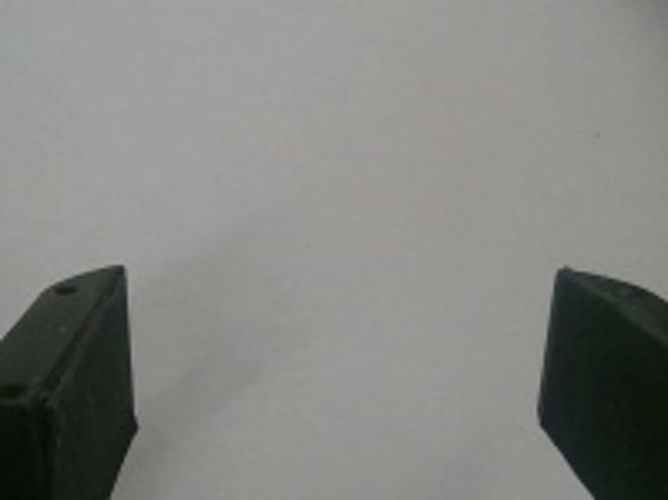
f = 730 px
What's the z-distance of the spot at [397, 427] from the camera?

16.7 cm

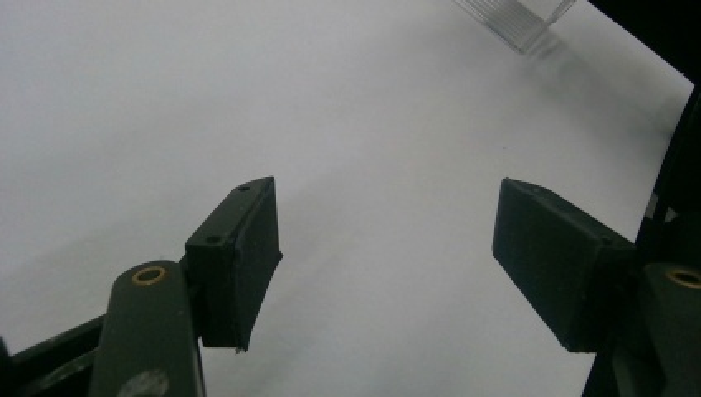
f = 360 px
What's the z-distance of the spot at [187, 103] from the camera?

19.2 cm

